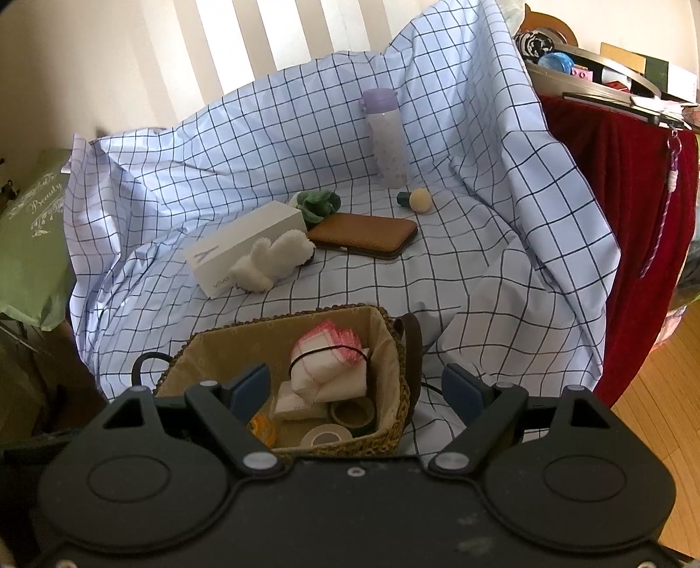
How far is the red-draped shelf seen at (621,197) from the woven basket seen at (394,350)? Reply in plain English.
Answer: About 283 mm apart.
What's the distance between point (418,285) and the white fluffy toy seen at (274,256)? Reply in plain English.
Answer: They're about 176 mm apart.
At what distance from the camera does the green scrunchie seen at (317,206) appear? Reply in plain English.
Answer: The camera is 498 mm from the green scrunchie seen at (317,206).
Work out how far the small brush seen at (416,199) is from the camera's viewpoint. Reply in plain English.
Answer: That's 479 mm.
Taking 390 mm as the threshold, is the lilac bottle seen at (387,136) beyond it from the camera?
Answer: yes
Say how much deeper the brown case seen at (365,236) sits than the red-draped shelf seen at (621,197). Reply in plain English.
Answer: 184 mm behind.
